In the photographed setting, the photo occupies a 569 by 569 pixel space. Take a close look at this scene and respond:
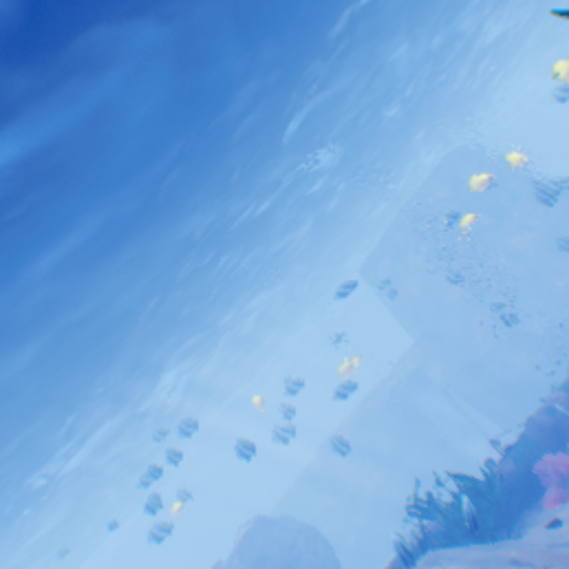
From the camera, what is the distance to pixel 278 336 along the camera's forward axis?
49.5m

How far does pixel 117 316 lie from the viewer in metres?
21.3

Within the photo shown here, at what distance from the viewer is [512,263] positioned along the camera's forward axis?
33.0 metres

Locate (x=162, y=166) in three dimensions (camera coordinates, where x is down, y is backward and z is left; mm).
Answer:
(-2785, -15968, 2875)

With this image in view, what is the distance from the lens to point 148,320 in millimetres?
23973

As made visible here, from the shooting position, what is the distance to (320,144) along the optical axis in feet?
79.4

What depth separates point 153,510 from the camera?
16949mm

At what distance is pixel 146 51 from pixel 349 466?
2952 centimetres

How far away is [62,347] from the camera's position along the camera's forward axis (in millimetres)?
19628

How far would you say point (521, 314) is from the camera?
32194mm

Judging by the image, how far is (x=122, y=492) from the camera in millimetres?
47095

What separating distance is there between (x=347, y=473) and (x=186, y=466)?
1158 inches

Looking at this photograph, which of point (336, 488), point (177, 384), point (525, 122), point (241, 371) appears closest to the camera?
point (177, 384)

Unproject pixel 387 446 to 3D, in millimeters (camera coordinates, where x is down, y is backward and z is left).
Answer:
(7700, -36283, -4837)

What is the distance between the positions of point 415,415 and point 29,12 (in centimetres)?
2812

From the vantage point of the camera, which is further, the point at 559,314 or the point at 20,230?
the point at 559,314

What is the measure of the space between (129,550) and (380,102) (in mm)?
68550

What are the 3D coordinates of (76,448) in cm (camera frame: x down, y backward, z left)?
(660, -2921, 865)

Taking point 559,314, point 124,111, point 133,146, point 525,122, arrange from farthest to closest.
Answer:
point 525,122 → point 559,314 → point 133,146 → point 124,111

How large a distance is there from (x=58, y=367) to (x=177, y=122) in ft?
30.2

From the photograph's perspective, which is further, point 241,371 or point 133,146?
point 241,371

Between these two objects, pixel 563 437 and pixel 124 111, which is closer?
pixel 124 111

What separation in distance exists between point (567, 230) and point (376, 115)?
1051 centimetres
